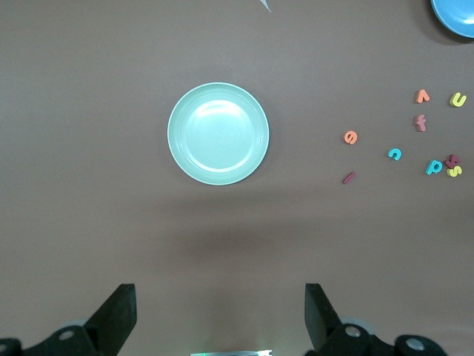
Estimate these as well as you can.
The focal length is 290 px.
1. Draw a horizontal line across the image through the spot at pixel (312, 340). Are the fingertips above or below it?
above
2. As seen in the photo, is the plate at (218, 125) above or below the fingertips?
above
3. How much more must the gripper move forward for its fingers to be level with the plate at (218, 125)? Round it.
42 centimeters
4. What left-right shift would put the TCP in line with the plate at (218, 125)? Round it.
3 centimeters left
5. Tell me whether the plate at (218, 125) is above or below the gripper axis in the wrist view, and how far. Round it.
14 centimeters up
